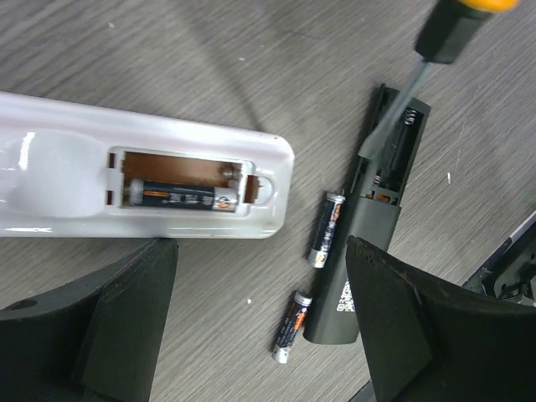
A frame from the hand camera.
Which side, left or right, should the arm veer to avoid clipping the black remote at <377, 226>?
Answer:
Left
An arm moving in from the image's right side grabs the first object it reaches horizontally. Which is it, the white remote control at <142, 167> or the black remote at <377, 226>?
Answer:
The black remote
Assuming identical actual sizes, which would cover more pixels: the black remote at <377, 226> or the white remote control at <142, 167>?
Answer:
The white remote control
